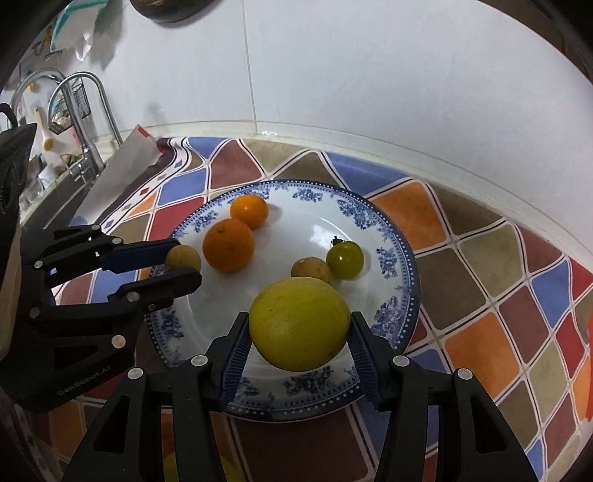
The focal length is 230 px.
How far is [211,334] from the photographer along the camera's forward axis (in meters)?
0.147

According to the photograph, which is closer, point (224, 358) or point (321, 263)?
point (224, 358)

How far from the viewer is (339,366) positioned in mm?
127

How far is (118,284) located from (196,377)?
186 millimetres

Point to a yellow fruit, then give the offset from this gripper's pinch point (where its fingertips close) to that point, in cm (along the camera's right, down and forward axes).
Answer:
(299, 330), offset (-0.1, -0.4, -3.4)

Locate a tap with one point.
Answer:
[106, 102]

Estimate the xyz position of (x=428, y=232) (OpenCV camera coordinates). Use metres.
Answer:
(0.126, -0.022, 0.199)

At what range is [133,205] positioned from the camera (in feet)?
0.849

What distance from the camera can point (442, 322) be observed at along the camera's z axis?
0.148m

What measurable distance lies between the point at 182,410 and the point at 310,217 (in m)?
0.190

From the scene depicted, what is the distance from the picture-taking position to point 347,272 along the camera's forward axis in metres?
0.162

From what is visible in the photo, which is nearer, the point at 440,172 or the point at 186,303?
the point at 186,303

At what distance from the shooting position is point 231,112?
25.5 centimetres

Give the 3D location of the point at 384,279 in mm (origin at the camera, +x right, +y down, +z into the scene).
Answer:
(64, 18, 165)

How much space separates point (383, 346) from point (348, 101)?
0.720ft

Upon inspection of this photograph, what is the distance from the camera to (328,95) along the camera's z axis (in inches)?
7.59

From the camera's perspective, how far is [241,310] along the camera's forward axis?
160 mm

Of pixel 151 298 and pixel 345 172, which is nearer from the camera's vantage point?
pixel 151 298

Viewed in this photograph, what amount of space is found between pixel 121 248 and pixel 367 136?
24.2 centimetres
